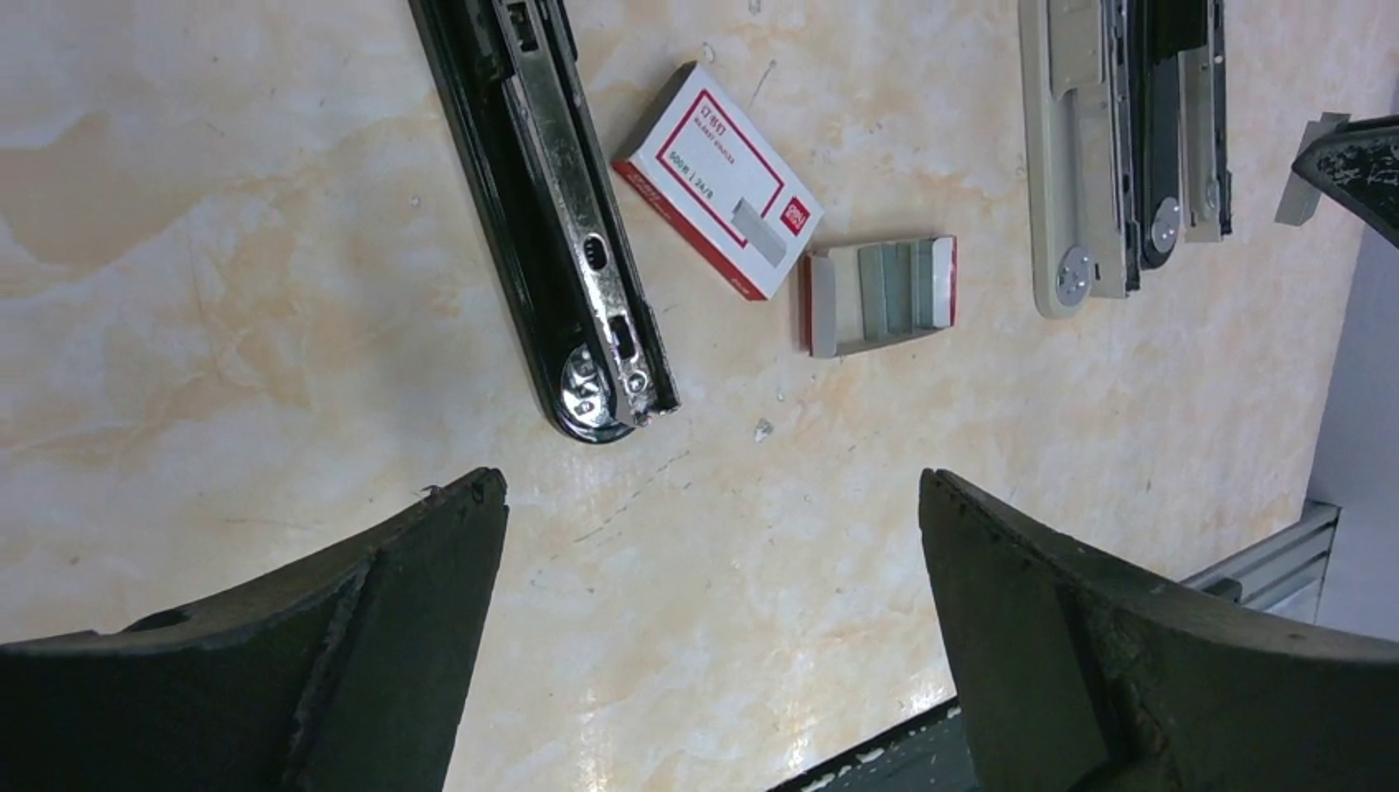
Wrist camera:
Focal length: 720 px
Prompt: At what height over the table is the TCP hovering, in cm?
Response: The fingertips are 8.6 centimetres off the table.

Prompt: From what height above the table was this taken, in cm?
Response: The lens's height over the table is 20.5 centimetres.

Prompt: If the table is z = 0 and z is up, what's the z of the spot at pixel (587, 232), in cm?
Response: The spot at pixel (587, 232) is 2.7 centimetres above the table.

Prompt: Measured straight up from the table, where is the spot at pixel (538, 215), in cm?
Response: Relative to the table, the height of the spot at pixel (538, 215) is 1.9 centimetres.

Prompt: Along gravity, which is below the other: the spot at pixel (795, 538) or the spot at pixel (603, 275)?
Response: Of the spot at pixel (795, 538) and the spot at pixel (603, 275), the spot at pixel (795, 538) is lower.

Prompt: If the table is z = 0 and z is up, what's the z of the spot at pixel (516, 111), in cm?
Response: The spot at pixel (516, 111) is 2.4 centimetres above the table.

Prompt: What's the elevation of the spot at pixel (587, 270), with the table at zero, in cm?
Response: The spot at pixel (587, 270) is 2.7 centimetres above the table.

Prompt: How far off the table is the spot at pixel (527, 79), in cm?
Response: Relative to the table, the height of the spot at pixel (527, 79) is 2.6 centimetres.

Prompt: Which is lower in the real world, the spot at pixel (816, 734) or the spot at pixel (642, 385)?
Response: The one that's lower is the spot at pixel (816, 734).

